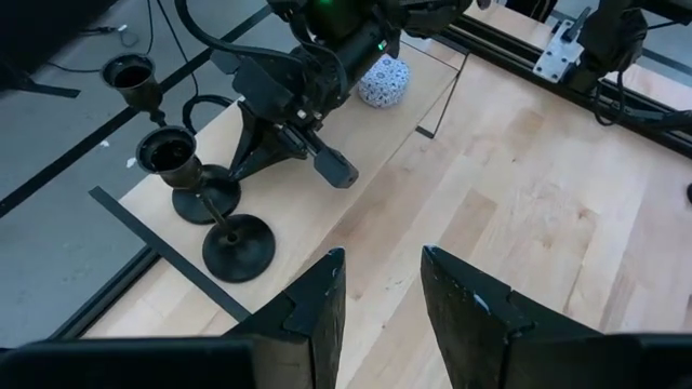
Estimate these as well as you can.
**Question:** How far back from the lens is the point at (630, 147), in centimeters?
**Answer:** Maybe 61.1 centimeters.

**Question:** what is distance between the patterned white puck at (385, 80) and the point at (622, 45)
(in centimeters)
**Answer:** ~42.9 centimeters

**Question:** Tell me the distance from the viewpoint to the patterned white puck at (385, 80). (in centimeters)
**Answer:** Looks like 39.8 centimeters.

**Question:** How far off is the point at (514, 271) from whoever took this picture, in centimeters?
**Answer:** Maybe 49.7 centimeters.

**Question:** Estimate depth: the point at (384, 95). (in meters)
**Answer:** 0.405 meters from the camera.

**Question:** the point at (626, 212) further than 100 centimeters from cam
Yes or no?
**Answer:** No.

